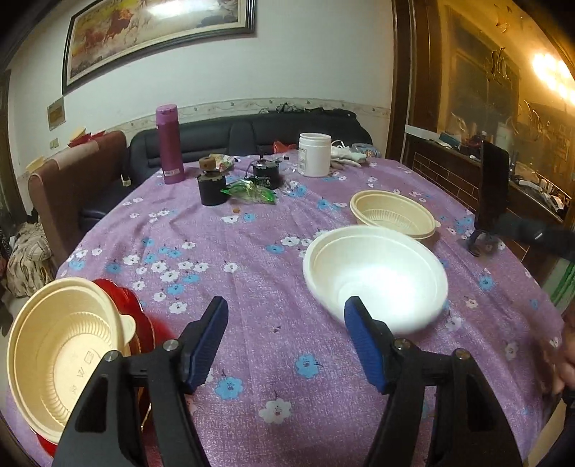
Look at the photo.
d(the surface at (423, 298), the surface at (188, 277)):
0.27 m
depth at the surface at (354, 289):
0.24 m
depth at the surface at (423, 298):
0.19 m
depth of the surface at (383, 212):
0.38 m
